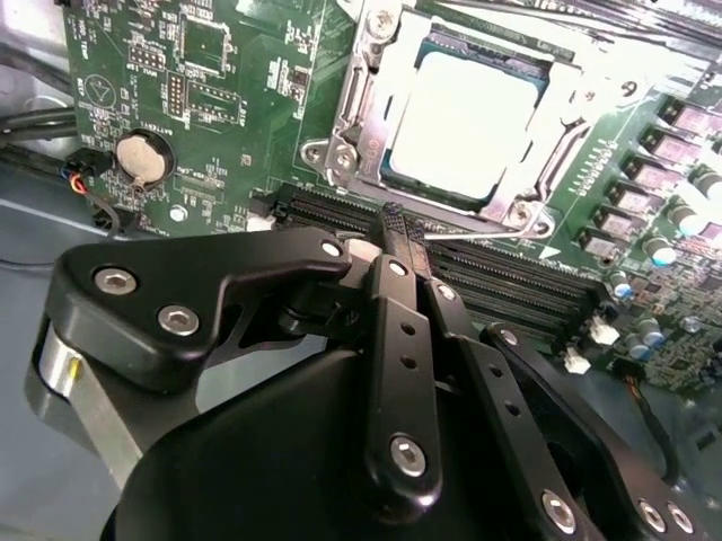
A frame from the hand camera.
the motherboard at (216, 79) distance from viewpoint: 6.3 in
the surface at (23, 500) camera distance: 4.7 in
more distant of the surface at (73, 175) / the surface at (99, 320): the surface at (73, 175)
est. distance the surface at (688, 175) to the motherboard at (216, 79): 6.8 in
the surface at (412, 398) depth (from camera): 2.9 in
additional distance the surface at (572, 361) beyond the surface at (493, 46): 2.2 in
